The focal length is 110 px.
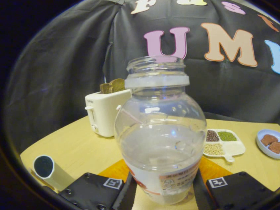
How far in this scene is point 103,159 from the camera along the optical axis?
10.13 inches

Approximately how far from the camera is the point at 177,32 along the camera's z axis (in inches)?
19.46

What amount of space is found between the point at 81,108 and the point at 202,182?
0.861 metres

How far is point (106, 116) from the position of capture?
341 millimetres

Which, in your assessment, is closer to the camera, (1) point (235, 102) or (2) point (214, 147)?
(2) point (214, 147)

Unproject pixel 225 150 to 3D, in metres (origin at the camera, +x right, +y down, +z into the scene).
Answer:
(0.221, 0.140, 0.197)

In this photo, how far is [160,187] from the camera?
64 mm

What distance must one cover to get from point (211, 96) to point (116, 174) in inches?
24.02

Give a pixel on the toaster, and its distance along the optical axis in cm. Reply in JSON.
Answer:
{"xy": [103, 113], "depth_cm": 33.6}

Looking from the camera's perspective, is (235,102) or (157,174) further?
(235,102)

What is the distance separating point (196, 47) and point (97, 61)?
731 millimetres

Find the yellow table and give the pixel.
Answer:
[74,147]

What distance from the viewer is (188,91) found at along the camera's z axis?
58.0 cm

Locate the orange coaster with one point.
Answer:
(214, 172)

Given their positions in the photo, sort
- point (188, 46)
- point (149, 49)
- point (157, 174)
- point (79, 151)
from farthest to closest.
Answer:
point (149, 49), point (188, 46), point (79, 151), point (157, 174)

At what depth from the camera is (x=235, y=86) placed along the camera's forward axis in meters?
0.406

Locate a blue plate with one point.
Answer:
(274,143)

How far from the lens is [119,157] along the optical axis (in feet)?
0.865

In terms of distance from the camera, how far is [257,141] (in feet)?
0.560

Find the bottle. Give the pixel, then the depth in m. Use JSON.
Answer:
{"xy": [161, 138], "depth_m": 0.062}

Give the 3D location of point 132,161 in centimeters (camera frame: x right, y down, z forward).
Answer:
(-0.8, 4.5, 6.8)
